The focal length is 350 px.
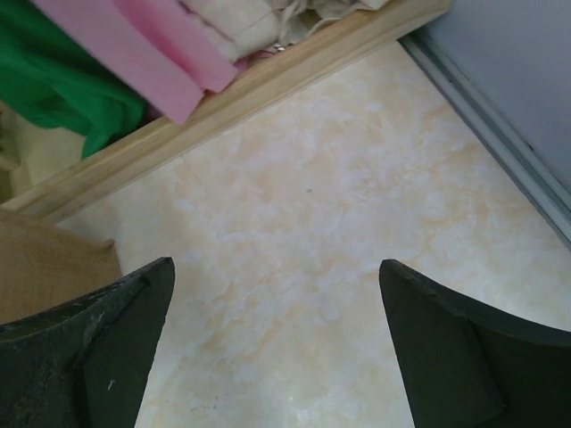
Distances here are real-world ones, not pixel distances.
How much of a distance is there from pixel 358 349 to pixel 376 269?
0.236 feet

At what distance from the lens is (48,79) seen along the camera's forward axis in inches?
11.54

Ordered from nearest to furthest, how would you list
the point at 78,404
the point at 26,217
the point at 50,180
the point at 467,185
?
the point at 78,404 → the point at 26,217 → the point at 467,185 → the point at 50,180

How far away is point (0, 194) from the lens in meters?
0.397

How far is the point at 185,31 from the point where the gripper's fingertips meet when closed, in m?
0.185

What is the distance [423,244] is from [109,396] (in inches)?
11.20

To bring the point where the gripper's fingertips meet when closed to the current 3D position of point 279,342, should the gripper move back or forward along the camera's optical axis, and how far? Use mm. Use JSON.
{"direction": "forward", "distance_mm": 165}

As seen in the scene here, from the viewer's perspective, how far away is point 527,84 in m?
0.341

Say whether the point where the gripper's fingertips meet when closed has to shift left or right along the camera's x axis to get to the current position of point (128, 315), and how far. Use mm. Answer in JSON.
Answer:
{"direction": "left", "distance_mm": 44}

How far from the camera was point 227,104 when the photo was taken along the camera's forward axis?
0.358 m

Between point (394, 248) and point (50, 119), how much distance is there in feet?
1.377

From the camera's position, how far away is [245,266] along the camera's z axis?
342 millimetres

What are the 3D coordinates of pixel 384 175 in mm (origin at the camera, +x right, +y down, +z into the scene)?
(97, -41, 345)

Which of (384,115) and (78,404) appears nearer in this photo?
(78,404)

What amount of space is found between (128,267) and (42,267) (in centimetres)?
9.2

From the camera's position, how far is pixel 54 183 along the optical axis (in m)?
0.348

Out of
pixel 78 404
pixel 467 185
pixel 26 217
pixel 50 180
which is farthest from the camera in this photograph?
pixel 50 180

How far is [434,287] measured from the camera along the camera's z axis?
0.109 meters

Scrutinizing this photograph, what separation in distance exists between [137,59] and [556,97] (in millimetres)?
362

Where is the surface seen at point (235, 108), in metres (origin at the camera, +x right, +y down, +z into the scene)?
(-0.053, -0.114, 0.367)

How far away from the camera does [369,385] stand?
0.292m

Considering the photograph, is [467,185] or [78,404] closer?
[78,404]

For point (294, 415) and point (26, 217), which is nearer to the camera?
point (26, 217)

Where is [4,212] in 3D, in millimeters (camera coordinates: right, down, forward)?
(-205, -3, 251)

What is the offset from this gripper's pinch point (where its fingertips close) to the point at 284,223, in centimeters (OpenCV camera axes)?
(0.2, -1.4, 19.9)

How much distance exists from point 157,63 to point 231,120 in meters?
0.132

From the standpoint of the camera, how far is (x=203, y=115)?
35.5cm
